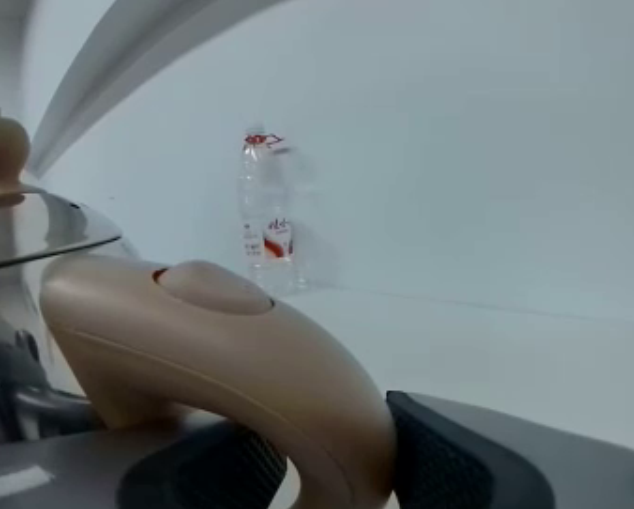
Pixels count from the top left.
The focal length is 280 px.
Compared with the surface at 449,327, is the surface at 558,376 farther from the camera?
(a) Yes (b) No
(b)
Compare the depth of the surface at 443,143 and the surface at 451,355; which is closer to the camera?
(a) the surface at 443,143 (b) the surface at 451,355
(b)
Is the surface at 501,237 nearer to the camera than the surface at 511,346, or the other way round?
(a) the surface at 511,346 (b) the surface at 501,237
(a)
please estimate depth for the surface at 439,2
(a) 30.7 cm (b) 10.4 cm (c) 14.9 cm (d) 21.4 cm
(a)
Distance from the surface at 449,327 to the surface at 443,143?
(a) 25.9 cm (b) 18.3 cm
(a)
